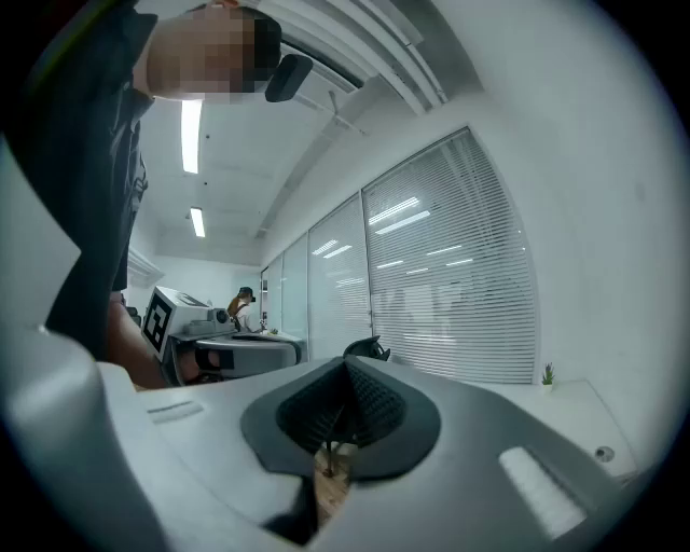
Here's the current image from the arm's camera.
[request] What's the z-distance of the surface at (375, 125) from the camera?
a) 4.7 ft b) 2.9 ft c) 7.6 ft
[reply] a)
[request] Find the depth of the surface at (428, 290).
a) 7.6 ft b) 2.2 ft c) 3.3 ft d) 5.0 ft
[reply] c)
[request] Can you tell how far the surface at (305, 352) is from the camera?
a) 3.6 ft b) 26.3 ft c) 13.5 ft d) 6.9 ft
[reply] d)
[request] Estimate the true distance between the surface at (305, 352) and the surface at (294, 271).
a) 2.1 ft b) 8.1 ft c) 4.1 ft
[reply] c)
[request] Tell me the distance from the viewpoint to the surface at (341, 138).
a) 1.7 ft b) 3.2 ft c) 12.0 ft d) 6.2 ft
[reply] d)
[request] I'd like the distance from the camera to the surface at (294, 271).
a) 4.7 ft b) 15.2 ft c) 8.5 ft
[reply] c)
